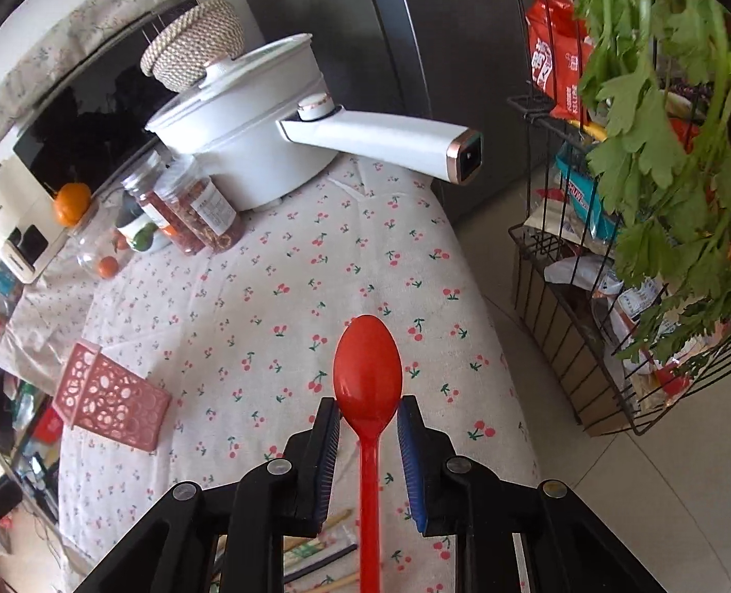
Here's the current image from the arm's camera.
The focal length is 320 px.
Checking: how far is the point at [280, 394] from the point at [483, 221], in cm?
Approximately 61.6 centimeters.
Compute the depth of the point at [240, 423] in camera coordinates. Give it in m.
About 0.232 meters from the camera.
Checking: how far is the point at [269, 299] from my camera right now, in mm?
The camera is 298 millimeters from the point at [269, 299].
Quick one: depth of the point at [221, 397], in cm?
Roughly 25.1 centimeters.
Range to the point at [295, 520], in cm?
That's 5.8 centimeters.
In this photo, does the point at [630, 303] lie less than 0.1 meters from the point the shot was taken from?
No.
